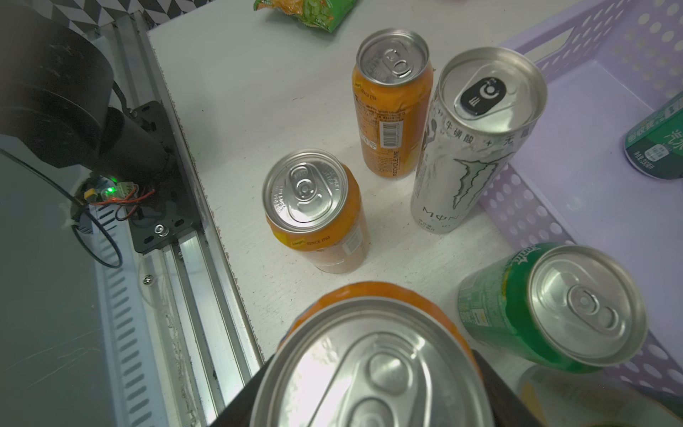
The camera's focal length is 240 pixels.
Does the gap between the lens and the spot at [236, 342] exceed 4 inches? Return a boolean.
True
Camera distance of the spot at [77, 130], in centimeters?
It's 19.1 centimeters away.
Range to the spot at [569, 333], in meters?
I'd estimate 0.116 meters.
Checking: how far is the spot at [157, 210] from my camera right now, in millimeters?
Roughly 267 millimeters.
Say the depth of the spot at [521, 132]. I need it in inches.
About 4.7 inches.
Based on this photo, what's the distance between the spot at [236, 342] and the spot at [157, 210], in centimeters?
It's about 16.7 centimeters.
